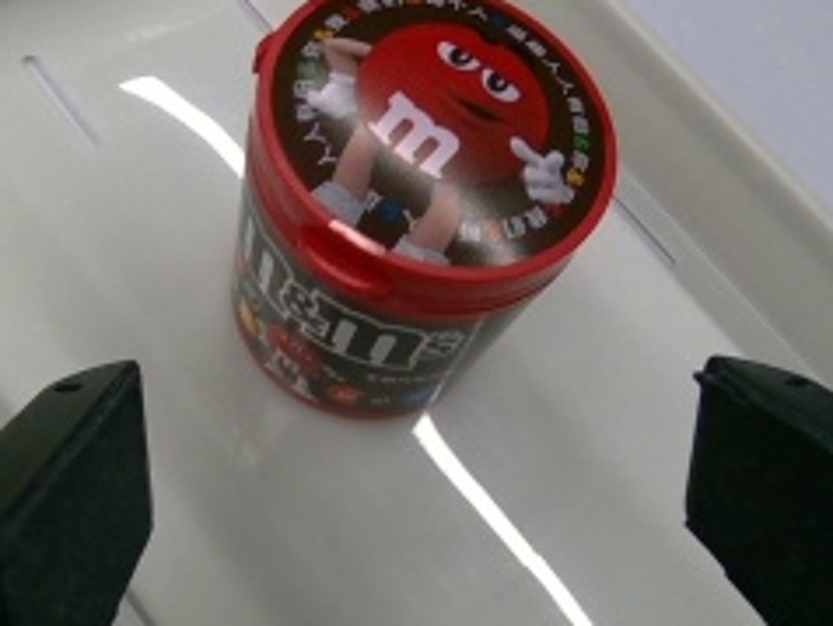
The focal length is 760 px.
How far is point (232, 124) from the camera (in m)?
0.21
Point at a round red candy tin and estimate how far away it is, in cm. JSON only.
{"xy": [432, 173], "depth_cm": 12.2}
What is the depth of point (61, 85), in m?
0.20
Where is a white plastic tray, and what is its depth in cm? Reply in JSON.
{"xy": [432, 596], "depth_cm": 17.8}
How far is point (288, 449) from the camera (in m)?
0.18
